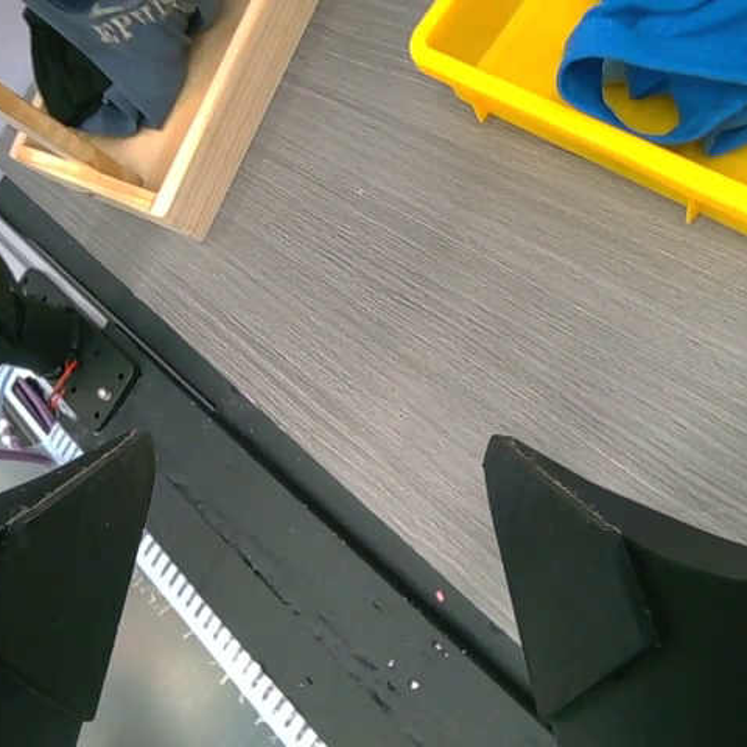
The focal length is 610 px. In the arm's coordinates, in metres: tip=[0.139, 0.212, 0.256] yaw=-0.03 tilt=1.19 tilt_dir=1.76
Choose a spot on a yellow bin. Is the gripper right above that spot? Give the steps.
Yellow bin: pixel (497, 50)
Spot straight below the gripper: (517, 498)
Gap right in the image ≈ 0.010 m, ignoring height (the point only appears left of the landing spot because of the viewpoint)
Gap up in the image ≈ 0.304 m
Image right, in the arm's axes = (cos(yaw), sin(yaw)) = (cos(-0.03), sin(-0.03)) = (1.000, -0.030)
Image up, in the arm's axes = (-sin(yaw), cos(yaw)) = (0.030, 1.000)
Move = gap right × image right + gap up × image up = 0.010 × (1.000, -0.030) + 0.304 × (0.030, 1.000) = (0.019, 0.304) m
Goal = tip + move = (0.139, 0.212) + (0.019, 0.304) = (0.158, 0.516) m
Length of the move = √(0.019² + 0.304²) = 0.305 m
Lined up (within 0.02 m)? 0.305 ≥ 0.02, so no
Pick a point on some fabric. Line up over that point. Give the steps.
Fabric: pixel (738, 63)
Spot straight below the gripper: (517, 498)
Gap right in the image ≈ 0.130 m
Gap up in the image ≈ 0.196 m
Image right, in the arm's axes = (cos(yaw), sin(yaw)) = (cos(-0.03), sin(-0.03)) = (1.000, -0.030)
Image up, in the arm's axes = (-sin(yaw), cos(yaw)) = (0.030, 1.000)
Move = gap right × image right + gap up × image up = 0.130 × (1.000, -0.030) + 0.196 × (0.030, 1.000) = (0.136, 0.192) m
Goal = tip + move = (0.139, 0.212) + (0.136, 0.192) = (0.275, 0.404) m
Length of the move = √(0.136² + 0.192²) = 0.235 m
Lined up already (within 0.02 m)? 0.235 ≥ 0.02, so no
